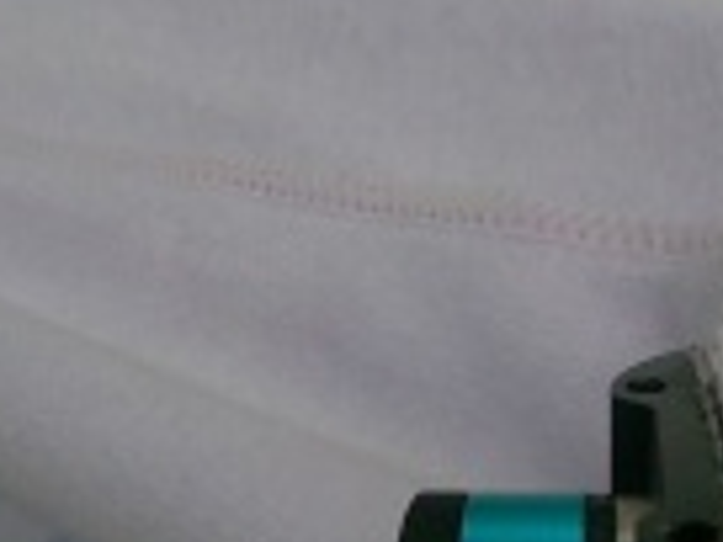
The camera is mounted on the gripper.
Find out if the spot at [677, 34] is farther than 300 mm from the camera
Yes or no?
No.
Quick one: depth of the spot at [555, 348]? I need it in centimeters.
Depth: 16.1 cm.
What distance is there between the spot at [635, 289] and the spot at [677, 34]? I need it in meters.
That's roughly 0.045 m.
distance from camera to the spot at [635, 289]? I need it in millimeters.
Maybe 162 mm.
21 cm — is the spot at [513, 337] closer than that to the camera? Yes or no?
Yes.
